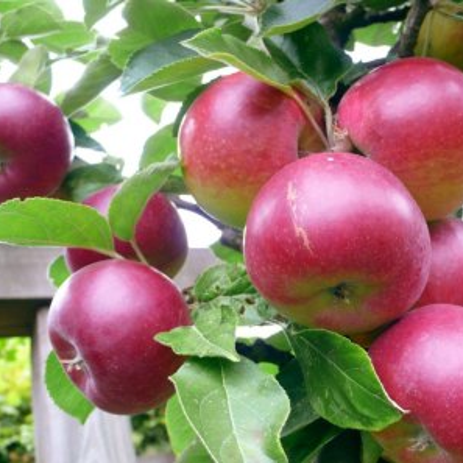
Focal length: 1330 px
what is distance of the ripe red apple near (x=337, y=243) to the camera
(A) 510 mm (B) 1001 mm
(A)

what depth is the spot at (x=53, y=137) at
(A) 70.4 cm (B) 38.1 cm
(A)

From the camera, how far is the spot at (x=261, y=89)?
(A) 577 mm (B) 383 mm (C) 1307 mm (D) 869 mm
(A)

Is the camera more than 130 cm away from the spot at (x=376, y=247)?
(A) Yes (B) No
(B)

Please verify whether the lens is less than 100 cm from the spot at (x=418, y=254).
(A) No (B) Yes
(B)

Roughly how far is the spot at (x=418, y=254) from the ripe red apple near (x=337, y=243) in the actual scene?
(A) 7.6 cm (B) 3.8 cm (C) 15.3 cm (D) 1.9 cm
(B)

